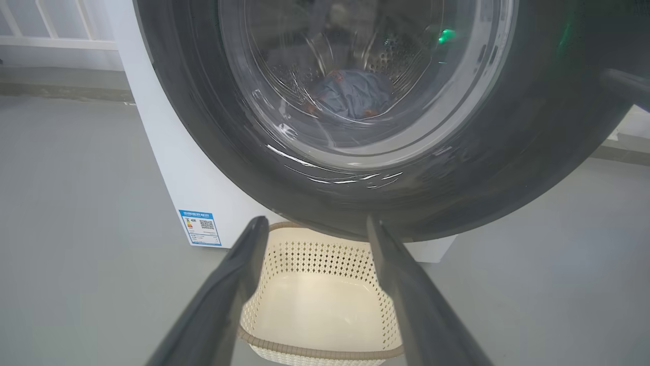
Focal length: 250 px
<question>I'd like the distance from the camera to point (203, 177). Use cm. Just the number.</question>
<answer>42.6</answer>
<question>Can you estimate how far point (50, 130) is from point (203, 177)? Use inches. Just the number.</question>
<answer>36.2</answer>
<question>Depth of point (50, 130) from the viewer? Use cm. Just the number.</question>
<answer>84.8</answer>
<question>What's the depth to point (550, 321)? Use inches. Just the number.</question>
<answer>19.2</answer>
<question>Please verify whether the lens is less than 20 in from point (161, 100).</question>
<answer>Yes.</answer>
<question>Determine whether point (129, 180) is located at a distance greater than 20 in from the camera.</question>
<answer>Yes.</answer>
